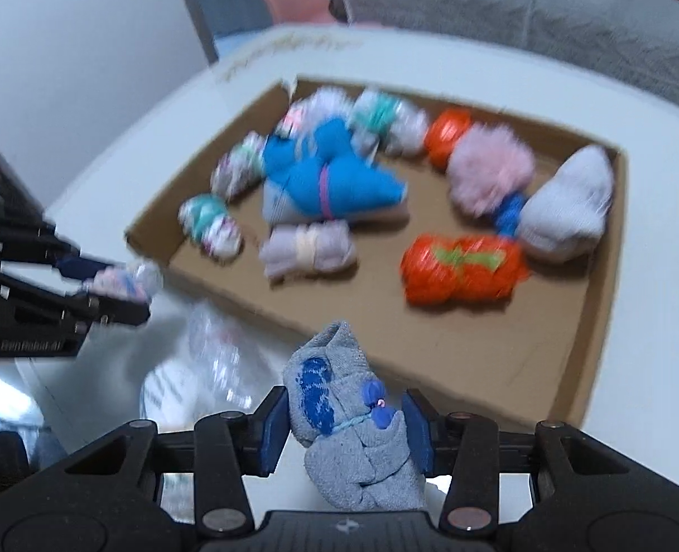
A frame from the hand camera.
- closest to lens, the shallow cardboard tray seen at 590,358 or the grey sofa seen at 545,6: the shallow cardboard tray
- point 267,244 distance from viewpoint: 0.257 meters
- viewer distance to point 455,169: 0.244 meters
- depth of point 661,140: 0.282 meters
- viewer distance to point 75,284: 0.303 meters
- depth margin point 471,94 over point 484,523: 0.300 meters
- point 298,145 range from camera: 0.291 meters
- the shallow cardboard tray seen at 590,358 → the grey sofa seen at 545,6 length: 0.936 meters
